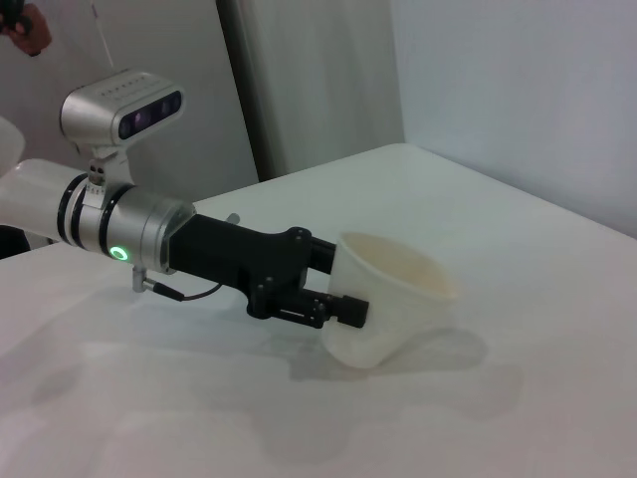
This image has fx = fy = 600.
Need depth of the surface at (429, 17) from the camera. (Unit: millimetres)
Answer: 723 millimetres
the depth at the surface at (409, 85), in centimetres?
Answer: 81.8 centimetres
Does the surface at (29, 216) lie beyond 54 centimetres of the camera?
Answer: nope
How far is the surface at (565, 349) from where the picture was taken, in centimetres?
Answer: 43.6 centimetres
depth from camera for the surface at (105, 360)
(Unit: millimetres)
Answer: 505 millimetres
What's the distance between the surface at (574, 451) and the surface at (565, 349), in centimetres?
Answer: 9.8 centimetres
